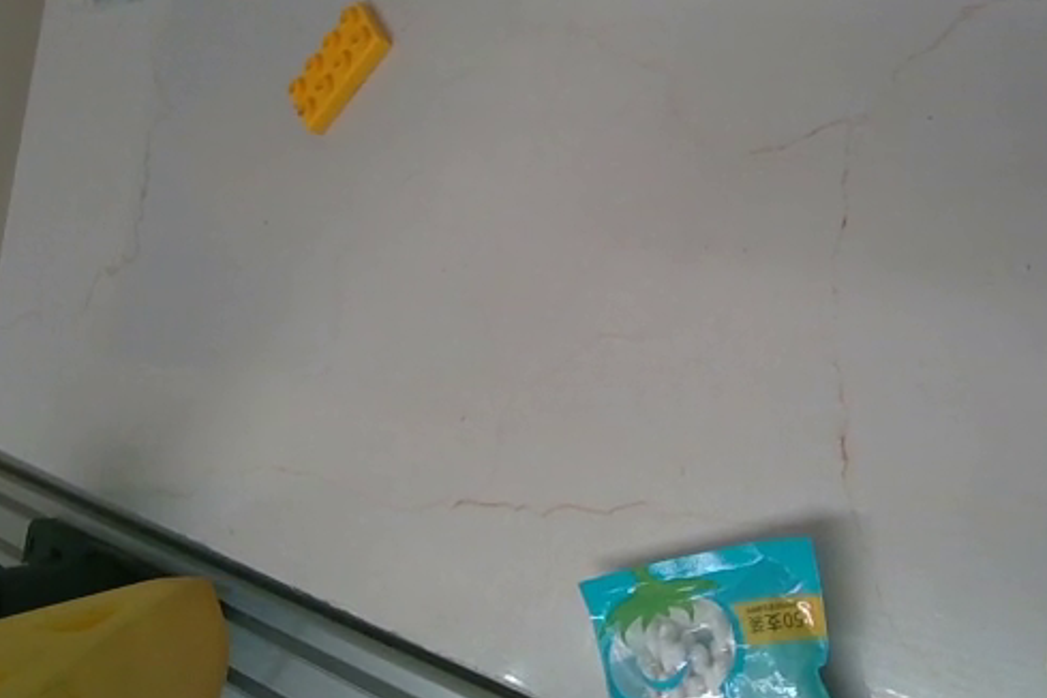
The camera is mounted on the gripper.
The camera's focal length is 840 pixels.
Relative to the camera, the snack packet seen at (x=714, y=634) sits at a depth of 11 inches.
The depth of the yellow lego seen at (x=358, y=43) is 16 inches.
